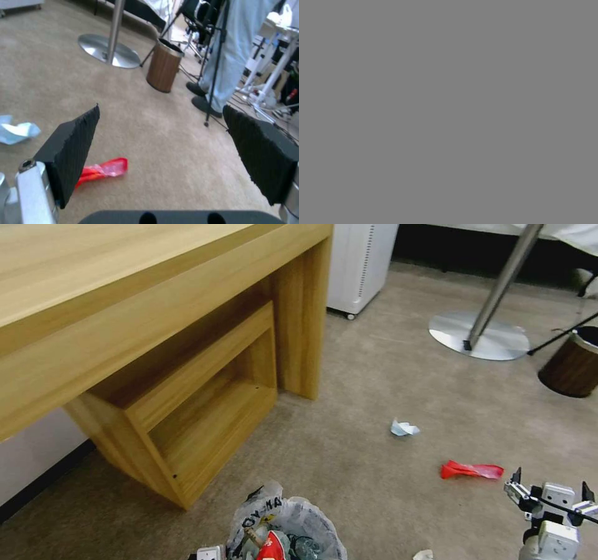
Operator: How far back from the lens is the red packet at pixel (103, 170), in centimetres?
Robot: 46.6 cm
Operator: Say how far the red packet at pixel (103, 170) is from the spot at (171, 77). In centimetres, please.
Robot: 74.6 cm
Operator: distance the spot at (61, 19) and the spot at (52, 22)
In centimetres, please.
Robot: 15.1 cm
